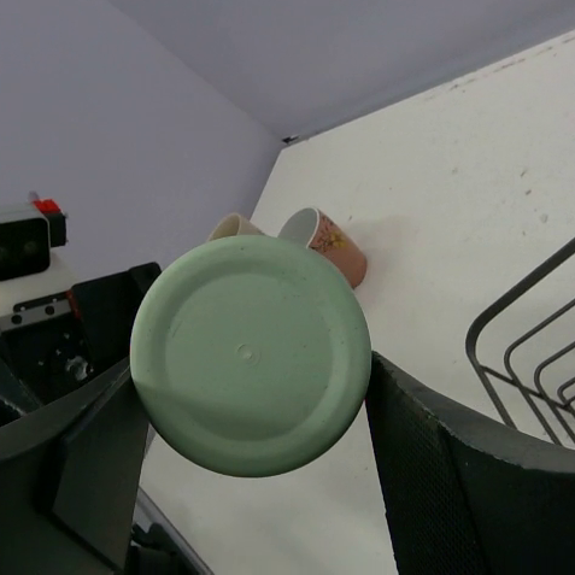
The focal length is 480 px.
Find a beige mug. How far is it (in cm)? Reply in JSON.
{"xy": [309, 228], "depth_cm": 58.9}
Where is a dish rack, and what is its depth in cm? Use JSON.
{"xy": [561, 367], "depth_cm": 36.2}
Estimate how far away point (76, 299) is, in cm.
28.7
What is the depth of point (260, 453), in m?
0.111
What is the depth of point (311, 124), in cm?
92.8
